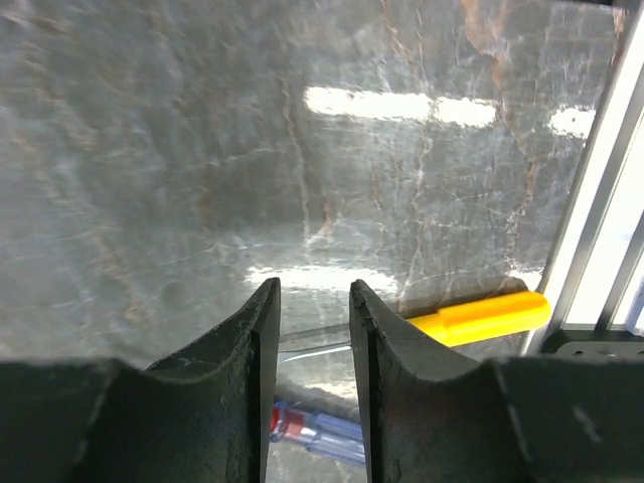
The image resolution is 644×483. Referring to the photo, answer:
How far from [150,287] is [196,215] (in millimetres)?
42

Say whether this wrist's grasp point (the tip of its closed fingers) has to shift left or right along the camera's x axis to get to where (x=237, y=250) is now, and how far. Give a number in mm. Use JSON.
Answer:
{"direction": "left", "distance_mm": 36}

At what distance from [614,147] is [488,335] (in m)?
0.11

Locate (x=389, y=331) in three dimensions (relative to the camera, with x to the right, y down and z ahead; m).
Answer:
(0.017, 0.021, 0.095)

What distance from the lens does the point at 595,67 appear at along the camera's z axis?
16.8cm

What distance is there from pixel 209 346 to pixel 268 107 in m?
0.11

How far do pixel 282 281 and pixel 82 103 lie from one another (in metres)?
0.11

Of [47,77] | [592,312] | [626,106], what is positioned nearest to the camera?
[47,77]

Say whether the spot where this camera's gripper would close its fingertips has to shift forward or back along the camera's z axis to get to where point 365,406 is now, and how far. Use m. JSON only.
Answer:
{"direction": "back", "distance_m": 0.050}

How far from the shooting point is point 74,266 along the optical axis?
0.17 m

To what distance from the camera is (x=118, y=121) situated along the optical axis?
155 mm

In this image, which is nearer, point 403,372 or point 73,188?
point 403,372

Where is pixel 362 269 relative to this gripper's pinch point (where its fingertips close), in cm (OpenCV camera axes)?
(2.3, -0.5, 4.3)

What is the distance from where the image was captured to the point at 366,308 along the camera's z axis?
0.370ft

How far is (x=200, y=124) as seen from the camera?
0.520 feet

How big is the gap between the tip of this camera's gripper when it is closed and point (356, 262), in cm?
4.6

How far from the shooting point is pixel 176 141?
0.16 meters

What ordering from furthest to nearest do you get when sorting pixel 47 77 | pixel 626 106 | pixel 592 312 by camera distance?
pixel 592 312
pixel 626 106
pixel 47 77

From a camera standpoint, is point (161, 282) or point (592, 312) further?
point (592, 312)

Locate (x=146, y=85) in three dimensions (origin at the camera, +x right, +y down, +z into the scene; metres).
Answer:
(-0.067, -0.061, 0.151)

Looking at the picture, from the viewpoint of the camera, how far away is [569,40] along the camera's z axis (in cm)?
16.3

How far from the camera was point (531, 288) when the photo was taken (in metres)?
0.21

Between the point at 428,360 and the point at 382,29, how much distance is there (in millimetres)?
132

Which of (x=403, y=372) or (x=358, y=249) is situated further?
(x=358, y=249)

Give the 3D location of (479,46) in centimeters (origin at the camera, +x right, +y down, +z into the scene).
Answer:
(6.5, -8.0, 16.0)

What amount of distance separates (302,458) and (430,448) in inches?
8.18

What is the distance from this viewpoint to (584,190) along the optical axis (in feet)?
0.62
